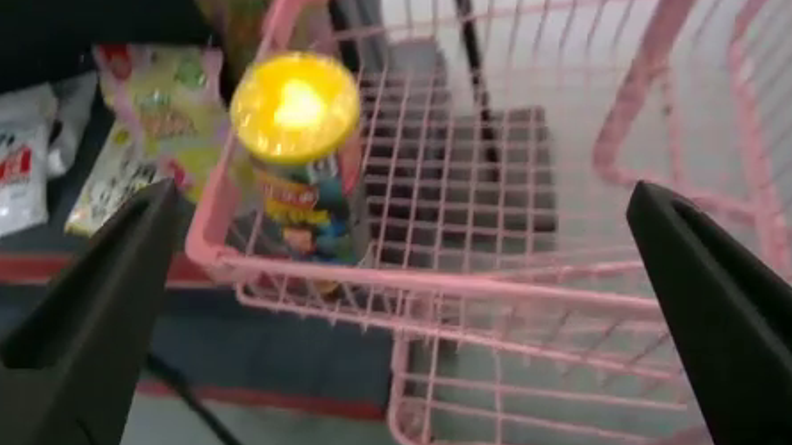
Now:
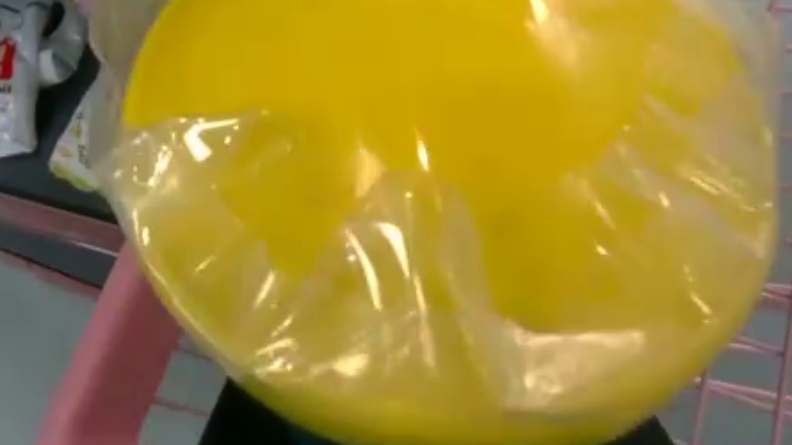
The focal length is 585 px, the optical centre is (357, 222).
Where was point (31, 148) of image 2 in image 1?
[46, 219]
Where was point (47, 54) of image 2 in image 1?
[55, 154]
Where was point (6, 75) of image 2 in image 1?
[24, 170]
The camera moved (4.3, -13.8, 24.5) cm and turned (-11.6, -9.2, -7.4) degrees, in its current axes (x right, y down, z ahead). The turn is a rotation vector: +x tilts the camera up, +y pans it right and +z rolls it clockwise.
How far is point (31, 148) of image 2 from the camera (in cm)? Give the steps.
Same point in image 1: (46, 219)
Lens distortion: small
With the camera's turn undone = (46, 219) rotated by (11.6, 9.2, 7.4) degrees = (162, 70)
Disparity in x = 162 - 31 = 131 px
Pixels from centre = 162 - 357 = -195 px
Depth = (focal length * move right - pixels from centre * move ahead) / disparity = (585 * 4.3 - (-195) * 24.5) / 131 = (2515.5 - (-4777.5)) / 131 = 7293 / 131 = 55.7 cm
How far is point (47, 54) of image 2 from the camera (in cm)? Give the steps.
Same point in image 1: (55, 154)
Lens distortion: small
With the camera's turn undone = (55, 154) rotated by (11.6, 9.2, 7.4) degrees = (172, 6)
Disparity in x = 172 - 47 = 125 px
Pixels from centre = 172 - 357 = -185 px
Depth = (focal length * move right - pixels from centre * move ahead) / disparity = (585 * 4.3 - (-185) * 24.5) / 125 = (2515.5 - (-4532.5)) / 125 = 7048 / 125 = 56.4 cm
